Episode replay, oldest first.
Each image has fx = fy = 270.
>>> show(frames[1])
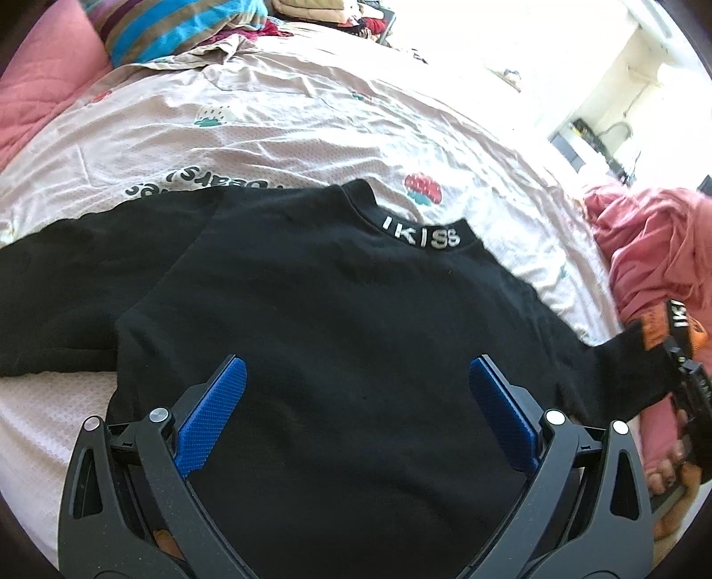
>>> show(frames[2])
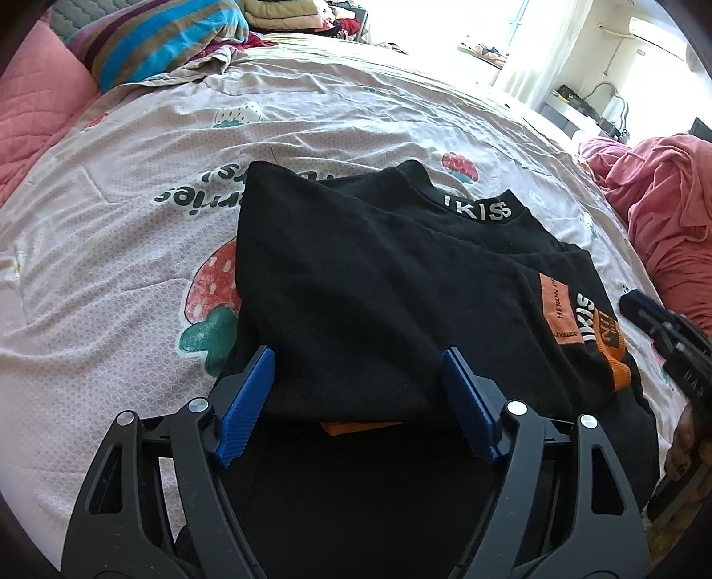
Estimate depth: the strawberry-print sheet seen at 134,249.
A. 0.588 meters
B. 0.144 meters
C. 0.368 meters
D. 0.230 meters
B
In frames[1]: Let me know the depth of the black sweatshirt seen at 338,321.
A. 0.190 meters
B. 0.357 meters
A
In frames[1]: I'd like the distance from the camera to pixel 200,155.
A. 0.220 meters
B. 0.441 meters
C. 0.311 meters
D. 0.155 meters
A
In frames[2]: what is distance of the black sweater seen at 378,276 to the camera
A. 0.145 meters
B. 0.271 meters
A
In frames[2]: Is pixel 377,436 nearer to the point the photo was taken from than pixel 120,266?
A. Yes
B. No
A
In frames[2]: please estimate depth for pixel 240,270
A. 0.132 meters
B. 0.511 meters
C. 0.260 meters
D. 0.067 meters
A
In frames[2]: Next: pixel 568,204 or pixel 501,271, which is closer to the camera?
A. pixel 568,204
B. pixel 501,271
B
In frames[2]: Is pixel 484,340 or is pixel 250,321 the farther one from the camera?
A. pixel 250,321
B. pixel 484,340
B
